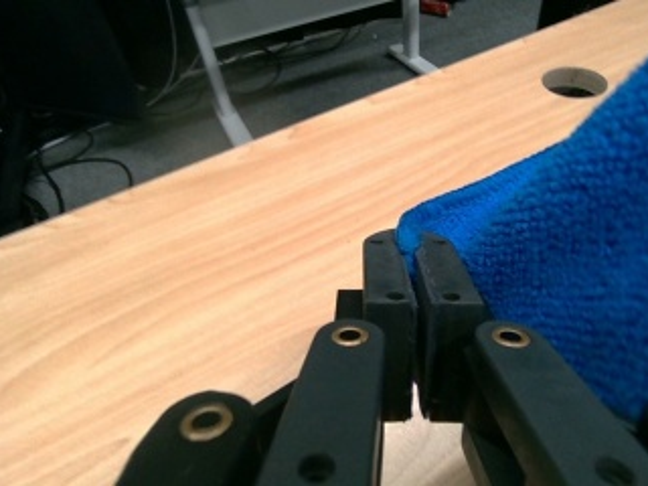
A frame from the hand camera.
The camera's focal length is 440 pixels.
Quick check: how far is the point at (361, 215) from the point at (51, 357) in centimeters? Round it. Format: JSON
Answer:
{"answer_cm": 18}
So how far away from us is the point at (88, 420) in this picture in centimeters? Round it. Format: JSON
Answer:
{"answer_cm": 21}
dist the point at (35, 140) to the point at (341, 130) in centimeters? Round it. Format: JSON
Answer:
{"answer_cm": 163}
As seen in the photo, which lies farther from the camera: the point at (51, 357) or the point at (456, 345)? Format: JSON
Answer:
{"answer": "point at (51, 357)"}
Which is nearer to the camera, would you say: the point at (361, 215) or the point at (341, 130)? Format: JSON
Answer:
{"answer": "point at (361, 215)"}
